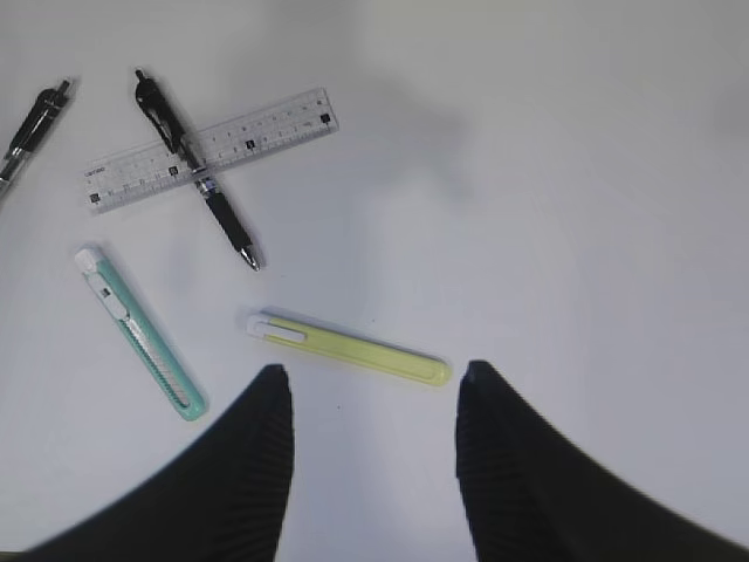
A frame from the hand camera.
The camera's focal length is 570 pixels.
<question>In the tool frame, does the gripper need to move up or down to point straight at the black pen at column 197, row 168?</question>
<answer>down</answer>
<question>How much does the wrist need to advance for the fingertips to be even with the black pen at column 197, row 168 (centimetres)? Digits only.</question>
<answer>25.4</answer>
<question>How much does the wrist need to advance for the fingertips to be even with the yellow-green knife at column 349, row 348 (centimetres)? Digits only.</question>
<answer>20.0</answer>
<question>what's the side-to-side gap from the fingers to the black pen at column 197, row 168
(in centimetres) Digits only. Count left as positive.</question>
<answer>10.4</answer>
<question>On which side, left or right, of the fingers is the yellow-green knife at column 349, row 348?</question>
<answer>left</answer>
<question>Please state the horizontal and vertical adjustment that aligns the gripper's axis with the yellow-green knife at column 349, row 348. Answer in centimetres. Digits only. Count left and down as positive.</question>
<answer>(1.0, 12.3)</answer>
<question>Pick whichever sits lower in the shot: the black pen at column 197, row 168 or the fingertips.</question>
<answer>the fingertips</answer>
